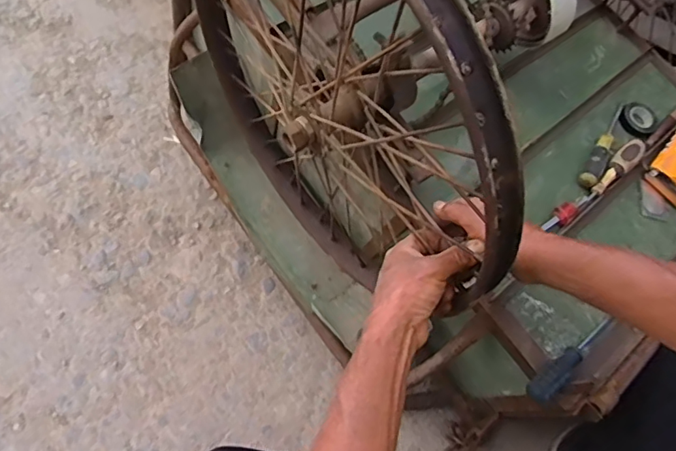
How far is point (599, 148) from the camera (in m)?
0.790
